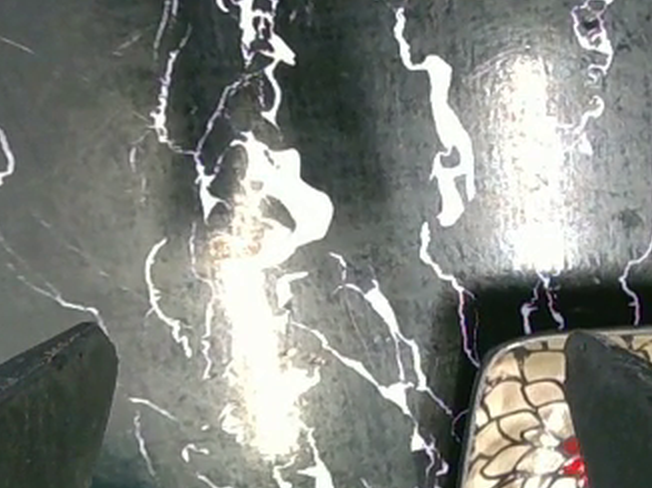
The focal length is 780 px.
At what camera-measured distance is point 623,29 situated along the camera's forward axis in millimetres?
230

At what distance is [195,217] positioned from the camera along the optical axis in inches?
9.66

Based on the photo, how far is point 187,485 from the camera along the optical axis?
27.2cm

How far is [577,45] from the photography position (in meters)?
0.232

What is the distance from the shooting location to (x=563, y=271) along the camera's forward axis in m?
0.251

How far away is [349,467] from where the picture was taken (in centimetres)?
27.0

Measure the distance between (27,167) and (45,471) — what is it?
0.480 ft

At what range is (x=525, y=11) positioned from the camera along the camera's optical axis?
22.9 centimetres

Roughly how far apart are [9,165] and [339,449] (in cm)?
14.1

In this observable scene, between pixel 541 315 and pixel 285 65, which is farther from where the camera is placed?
pixel 541 315

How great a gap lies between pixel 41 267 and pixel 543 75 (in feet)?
0.549

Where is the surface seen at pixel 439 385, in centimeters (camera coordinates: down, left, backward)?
(4.8, -3.8, -26.2)

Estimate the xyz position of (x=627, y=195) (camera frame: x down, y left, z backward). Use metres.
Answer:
(-0.016, -0.096, -0.244)

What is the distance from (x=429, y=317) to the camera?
25.5 cm

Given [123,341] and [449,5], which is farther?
[123,341]

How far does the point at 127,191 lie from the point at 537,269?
0.132m

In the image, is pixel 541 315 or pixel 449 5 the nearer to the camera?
pixel 449 5

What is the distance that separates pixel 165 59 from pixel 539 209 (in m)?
0.124

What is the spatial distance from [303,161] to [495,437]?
0.105m

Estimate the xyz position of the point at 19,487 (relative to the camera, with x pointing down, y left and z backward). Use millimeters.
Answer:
(33, 42, -106)

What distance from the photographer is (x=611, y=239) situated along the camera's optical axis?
248mm
